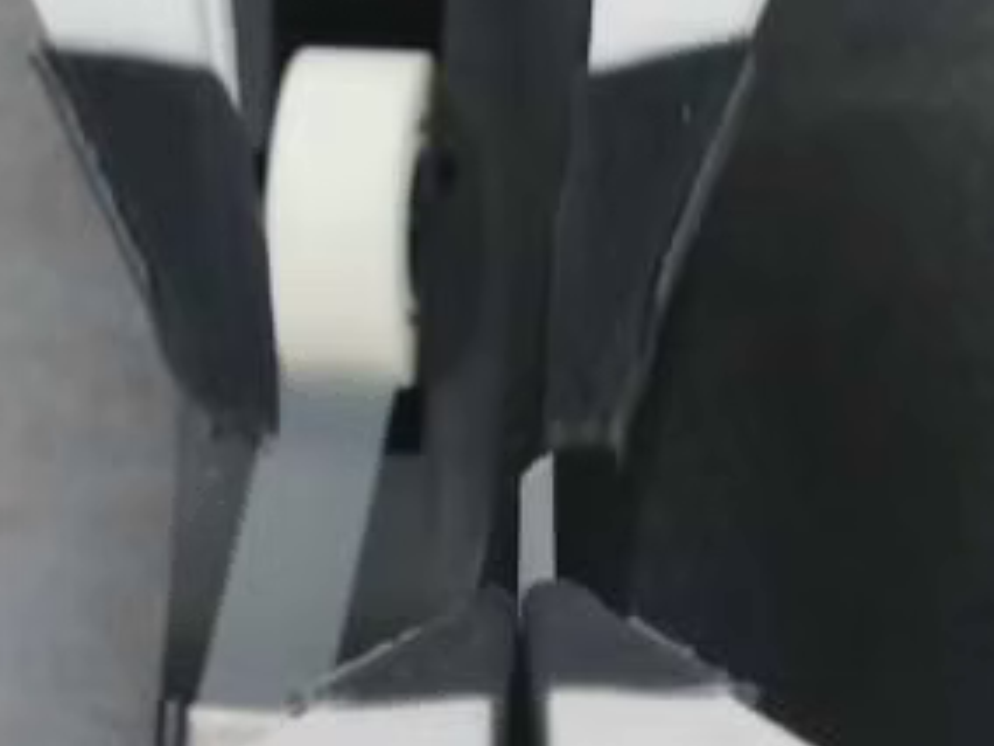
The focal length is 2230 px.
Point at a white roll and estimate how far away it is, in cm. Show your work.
Location: (351, 103)
Endpoints: (334, 382), (355, 50)
Size in the image = √((355 - 334)² + (382 - 50)²) = 333 px
Real size ≈ 5.0 cm
Depth = focal length · real size / size in the image = 2230 · 5.0 / 333 = 33.5 cm
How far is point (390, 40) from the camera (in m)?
0.35
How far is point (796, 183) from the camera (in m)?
0.39
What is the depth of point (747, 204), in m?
0.39
